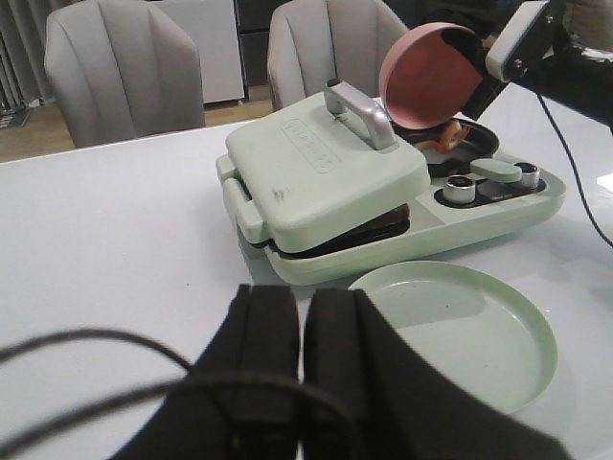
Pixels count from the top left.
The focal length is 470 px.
Question: Is the point at [29, 277] nearer the camera than the point at [111, 358], or is it the reverse?
Answer: The point at [111, 358]

Question: Of the point at [449, 418] and the point at [148, 256], which one is farther from the camera?
Answer: The point at [148, 256]

Question: Which has the lower depth value, the point at [558, 179] or the point at [427, 346]?
Answer: The point at [427, 346]

Question: What distance is the point at [326, 29] from the camera at (cm)?
Answer: 143.5 cm

